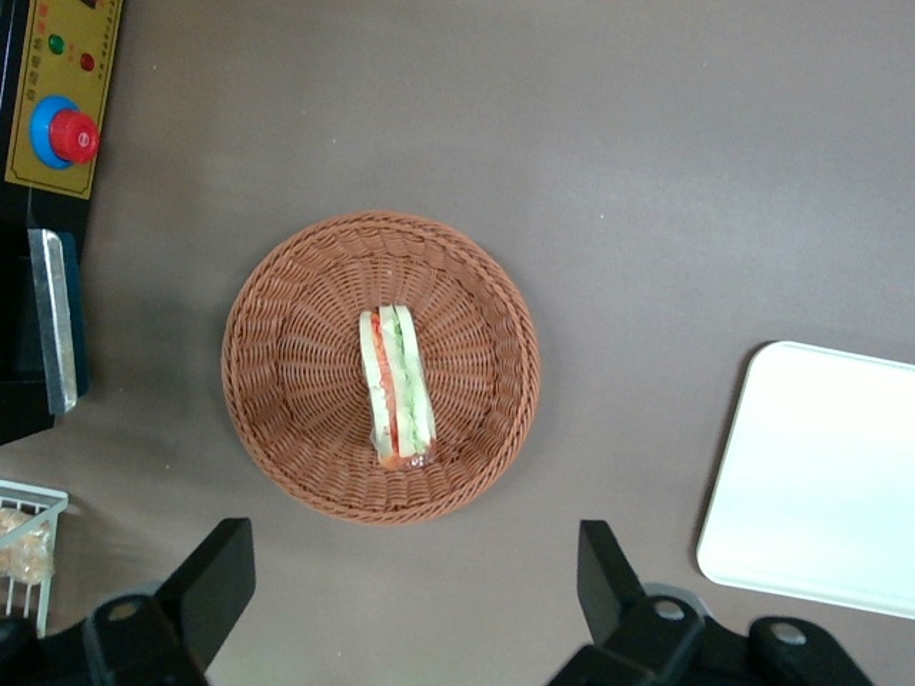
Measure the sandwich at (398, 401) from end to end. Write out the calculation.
Physical size ≈ 14.7 cm
Edges: (387, 305), (407, 466)
Apparent size = √((407 - 387)² + (466 - 305)²) = 162 px
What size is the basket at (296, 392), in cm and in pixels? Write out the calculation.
Physical size ≈ 29.2 cm
Edges: (222, 368), (538, 368)
Apparent size = 538 - 222 = 316 px
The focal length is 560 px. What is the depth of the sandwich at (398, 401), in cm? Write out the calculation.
Depth = focal length × physical size / apparent size = 560 × 14.7 / 162 = 50.8 cm
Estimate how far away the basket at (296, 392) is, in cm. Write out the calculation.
Depth = focal length × physical size / apparent size = 560 × 29.2 / 316 = 51.7 cm
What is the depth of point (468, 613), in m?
0.60
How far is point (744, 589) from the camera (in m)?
0.59
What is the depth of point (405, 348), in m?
0.49
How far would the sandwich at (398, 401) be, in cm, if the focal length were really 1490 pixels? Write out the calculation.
Depth = focal length × physical size / apparent size = 1490 × 14.7 / 162 = 135.2 cm
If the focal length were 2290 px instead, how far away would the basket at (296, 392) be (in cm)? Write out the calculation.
Depth = focal length × physical size / apparent size = 2290 × 29.2 / 316 = 211.6 cm
